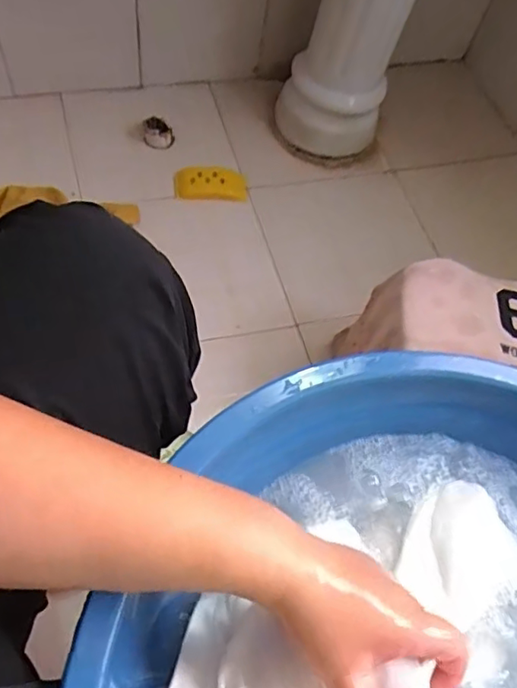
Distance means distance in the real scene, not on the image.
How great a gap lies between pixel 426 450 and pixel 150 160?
0.83 meters

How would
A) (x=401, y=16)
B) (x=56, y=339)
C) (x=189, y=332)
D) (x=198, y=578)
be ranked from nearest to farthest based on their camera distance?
1. (x=198, y=578)
2. (x=56, y=339)
3. (x=189, y=332)
4. (x=401, y=16)

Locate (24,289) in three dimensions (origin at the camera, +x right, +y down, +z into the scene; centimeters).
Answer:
(-15.4, -3.6, 37.7)

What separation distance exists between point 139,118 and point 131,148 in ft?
0.22

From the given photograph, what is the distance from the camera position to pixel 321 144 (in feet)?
3.76

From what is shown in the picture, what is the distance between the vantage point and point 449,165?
1222mm

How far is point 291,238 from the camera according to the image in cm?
108.1

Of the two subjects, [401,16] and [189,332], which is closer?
[189,332]

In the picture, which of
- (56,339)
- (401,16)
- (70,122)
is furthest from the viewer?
(70,122)

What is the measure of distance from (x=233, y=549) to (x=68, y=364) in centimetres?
16.9

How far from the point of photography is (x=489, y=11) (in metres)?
1.28

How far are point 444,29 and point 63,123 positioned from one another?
32.85 inches

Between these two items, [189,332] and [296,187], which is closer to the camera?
[189,332]

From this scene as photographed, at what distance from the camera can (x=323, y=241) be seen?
1.10 metres

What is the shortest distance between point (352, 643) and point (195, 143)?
99.3 centimetres

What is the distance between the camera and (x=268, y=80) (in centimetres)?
127.6

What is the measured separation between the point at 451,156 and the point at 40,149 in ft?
2.70

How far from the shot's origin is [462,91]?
1322 millimetres

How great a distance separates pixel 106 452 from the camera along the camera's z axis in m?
0.31

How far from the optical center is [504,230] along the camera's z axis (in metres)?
1.15

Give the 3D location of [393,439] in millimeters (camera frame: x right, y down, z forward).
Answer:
(110, 78, 489)

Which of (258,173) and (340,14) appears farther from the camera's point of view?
(258,173)

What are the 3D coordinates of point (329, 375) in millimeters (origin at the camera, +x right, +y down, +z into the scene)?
(53, 24, 445)
